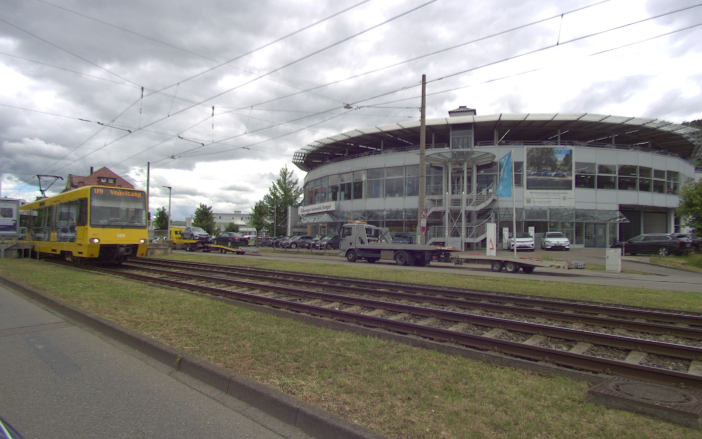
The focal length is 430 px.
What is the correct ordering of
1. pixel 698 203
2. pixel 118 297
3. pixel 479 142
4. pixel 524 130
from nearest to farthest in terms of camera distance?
pixel 118 297 → pixel 698 203 → pixel 524 130 → pixel 479 142

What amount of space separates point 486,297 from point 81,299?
9431 millimetres

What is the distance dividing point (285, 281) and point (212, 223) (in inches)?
1693

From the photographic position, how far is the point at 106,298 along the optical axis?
32.7 feet

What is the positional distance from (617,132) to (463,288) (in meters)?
41.0

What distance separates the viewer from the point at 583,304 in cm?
979

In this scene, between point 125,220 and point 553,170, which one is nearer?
point 125,220

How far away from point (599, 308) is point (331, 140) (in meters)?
42.5

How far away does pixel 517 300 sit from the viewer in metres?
10.2

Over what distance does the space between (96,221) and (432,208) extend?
99.8ft

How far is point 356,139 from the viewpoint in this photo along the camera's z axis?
158 ft

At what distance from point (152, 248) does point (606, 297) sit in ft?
93.9

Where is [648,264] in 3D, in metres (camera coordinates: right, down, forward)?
(17.97, 2.60, 26.02)

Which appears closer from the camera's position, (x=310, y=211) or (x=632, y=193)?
(x=632, y=193)

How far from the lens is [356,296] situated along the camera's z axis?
11.7 metres

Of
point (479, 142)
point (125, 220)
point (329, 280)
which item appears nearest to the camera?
point (329, 280)

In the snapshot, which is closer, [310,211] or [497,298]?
[497,298]

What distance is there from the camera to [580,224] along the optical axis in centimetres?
4805

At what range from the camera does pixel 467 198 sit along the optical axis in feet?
131

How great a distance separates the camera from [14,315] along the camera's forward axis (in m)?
8.29

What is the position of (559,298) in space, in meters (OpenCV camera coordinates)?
(5.10, 1.86, 10.52)

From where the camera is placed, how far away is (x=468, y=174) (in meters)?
42.4

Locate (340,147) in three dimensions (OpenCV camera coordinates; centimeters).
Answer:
(-131, -868, 5342)
